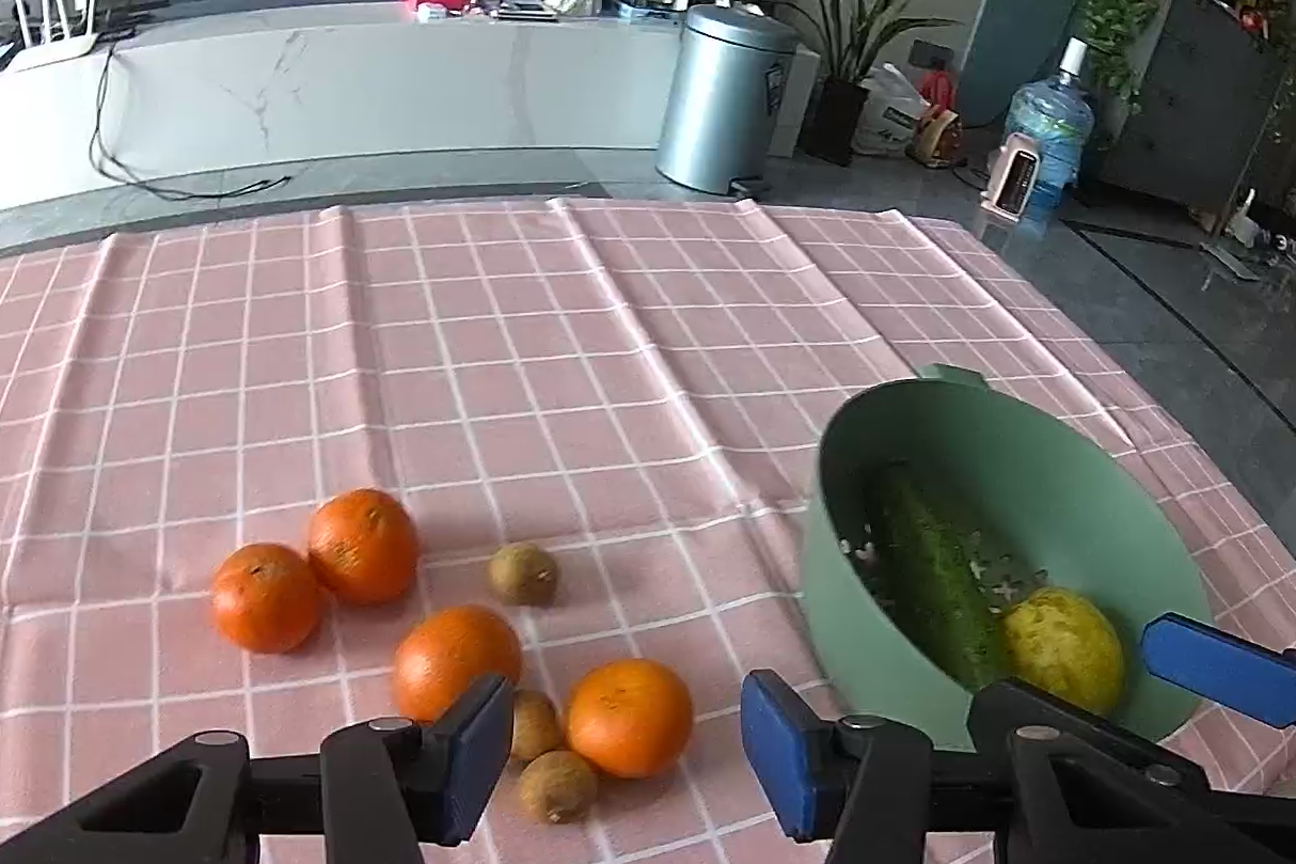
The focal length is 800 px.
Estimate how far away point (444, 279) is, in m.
0.49
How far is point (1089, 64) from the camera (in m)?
2.04
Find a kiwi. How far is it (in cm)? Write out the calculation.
Location: (522, 575)
Endpoints: (487, 575), (560, 575)
Size in pixels = 560 − 487 = 73 px
Physical size ≈ 2.9 cm
Depth = focal length × physical size / size in pixels = 800 × 2.9 / 73 = 31.8 cm
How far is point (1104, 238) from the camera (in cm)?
218.3
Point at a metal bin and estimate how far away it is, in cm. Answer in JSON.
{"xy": [723, 97], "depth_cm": 152.2}
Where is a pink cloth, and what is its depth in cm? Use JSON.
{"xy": [407, 386], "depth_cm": 41.2}
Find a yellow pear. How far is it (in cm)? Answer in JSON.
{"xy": [1064, 647], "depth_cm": 28.4}
